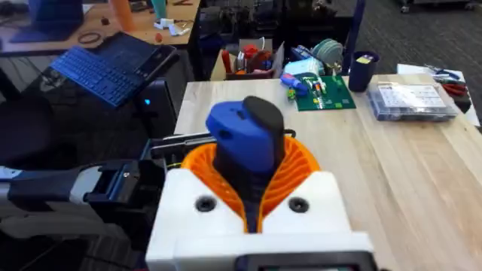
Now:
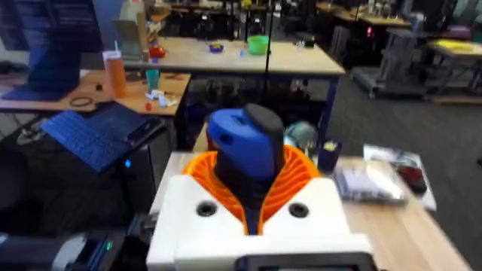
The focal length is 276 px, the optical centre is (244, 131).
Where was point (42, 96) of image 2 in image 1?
[49, 36]
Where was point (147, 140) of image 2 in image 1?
[160, 70]
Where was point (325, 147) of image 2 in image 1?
[358, 60]
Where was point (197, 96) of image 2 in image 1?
[210, 26]
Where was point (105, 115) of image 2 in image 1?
[114, 48]
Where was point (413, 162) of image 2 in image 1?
[455, 76]
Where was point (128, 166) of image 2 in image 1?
[148, 103]
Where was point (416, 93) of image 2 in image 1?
[457, 1]
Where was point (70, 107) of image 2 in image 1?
[79, 44]
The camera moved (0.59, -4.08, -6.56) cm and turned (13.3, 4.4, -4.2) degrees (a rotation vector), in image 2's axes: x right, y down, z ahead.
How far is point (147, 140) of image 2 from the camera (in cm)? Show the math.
Match in image 1: (160, 70)
Lens distortion: small
Corrected for the turn = (160, 70) rotated by (-13.3, -4.4, 4.2) degrees = (141, 128)
Parallax in y = 128 - 140 = -12 px
Pixels from centre = 128 - 131 = -3 px
Depth = (focal length * move down - pixels from centre * move ahead) / parallax = (276 * (-4.08) - (-3) * (-6.56)) / (-12) = (-1126.08 - 19.68) / (-12) = -1145.76 / (-12) = 95.5 cm
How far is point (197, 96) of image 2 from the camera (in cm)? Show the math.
Match in image 1: (210, 26)
Lens distortion: small
Corrected for the turn = (210, 26) rotated by (-13.3, -4.4, 4.2) degrees = (196, 91)
Parallax in y = 91 - 96 = -5 px, too small to triangulate
Depth by eye ~ 269.9 cm
